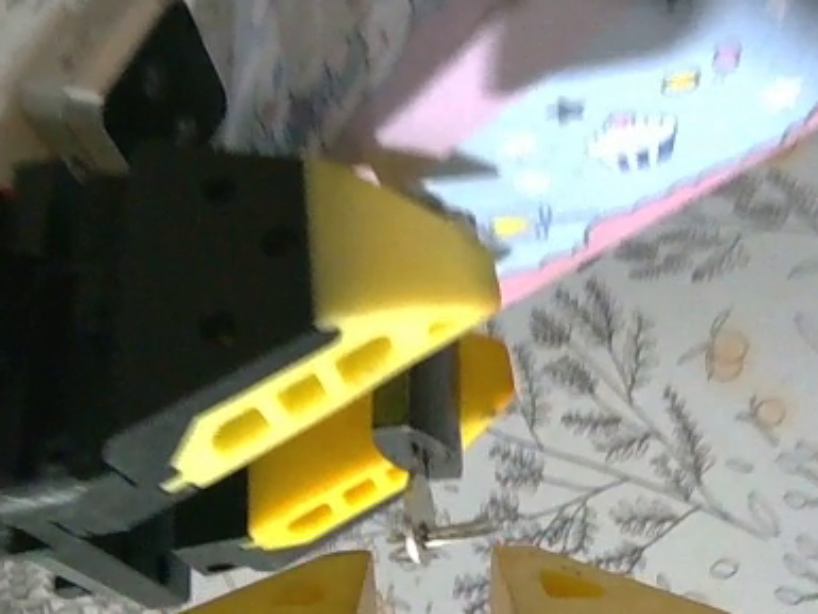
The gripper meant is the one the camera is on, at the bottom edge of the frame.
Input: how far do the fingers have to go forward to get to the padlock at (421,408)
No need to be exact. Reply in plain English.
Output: About 6 cm along the axis.
